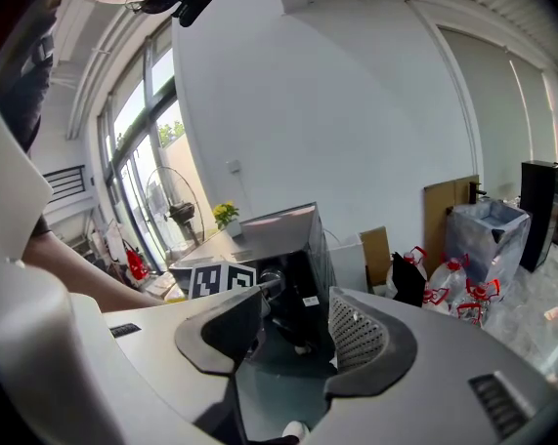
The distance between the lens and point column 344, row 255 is nine hundred twenty-eight millimetres.
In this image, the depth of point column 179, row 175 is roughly one thousand six hundred seventy-six millimetres.
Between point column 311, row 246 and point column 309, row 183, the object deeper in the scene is point column 309, row 183.
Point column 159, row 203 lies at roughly two thousand two millimetres from the camera.
